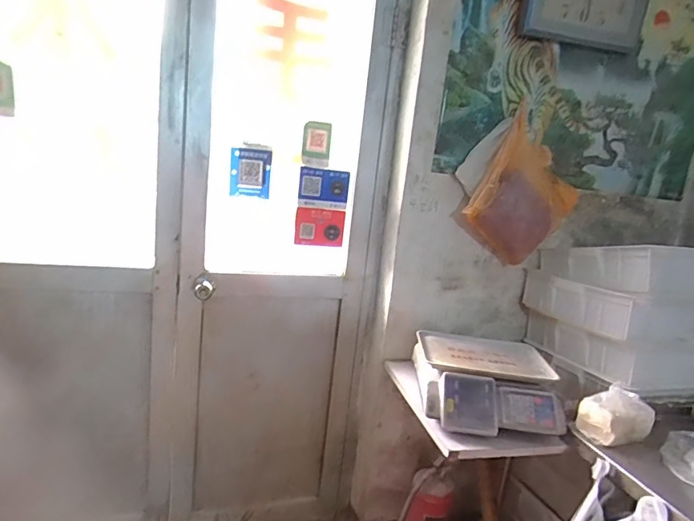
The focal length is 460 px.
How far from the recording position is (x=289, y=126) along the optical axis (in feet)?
4.486

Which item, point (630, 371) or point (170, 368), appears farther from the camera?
point (170, 368)

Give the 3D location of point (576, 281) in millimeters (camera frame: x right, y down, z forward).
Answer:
(657, 61, 1309)

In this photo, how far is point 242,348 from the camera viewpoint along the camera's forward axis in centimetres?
145.3

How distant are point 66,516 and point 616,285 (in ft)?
5.721

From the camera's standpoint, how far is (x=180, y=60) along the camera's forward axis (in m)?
1.179

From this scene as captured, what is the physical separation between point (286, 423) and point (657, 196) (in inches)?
70.43

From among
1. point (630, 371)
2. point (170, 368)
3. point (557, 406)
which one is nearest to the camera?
point (557, 406)

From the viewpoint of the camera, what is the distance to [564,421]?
3.680ft

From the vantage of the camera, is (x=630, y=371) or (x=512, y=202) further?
(x=512, y=202)

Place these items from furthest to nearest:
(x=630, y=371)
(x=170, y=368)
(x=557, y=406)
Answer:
(x=170, y=368) → (x=630, y=371) → (x=557, y=406)

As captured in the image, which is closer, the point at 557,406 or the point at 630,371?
the point at 557,406

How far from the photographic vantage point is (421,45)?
1271mm

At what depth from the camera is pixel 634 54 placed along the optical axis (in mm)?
1643

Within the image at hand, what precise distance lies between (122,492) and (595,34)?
7.010 ft

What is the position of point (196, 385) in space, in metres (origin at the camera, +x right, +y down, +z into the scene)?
(-0.480, 0.400, 1.461)

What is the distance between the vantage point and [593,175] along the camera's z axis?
5.594 ft

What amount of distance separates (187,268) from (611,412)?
1.162m

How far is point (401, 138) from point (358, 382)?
2.675ft

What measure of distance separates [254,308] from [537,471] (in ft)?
3.506

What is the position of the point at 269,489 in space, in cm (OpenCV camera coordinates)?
(-26.8, 79.3, 158.6)

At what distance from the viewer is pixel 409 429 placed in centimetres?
156.4

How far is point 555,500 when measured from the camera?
57.67 inches
